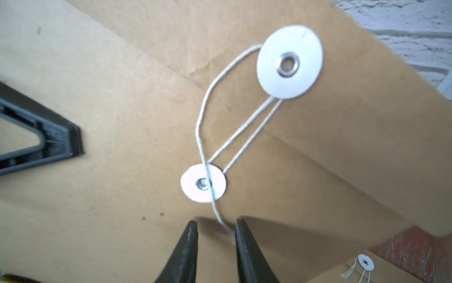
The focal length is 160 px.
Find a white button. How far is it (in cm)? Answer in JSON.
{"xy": [292, 46], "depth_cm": 6.3}
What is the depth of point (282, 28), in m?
0.062
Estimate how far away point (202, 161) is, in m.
0.089
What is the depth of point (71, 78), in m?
0.078
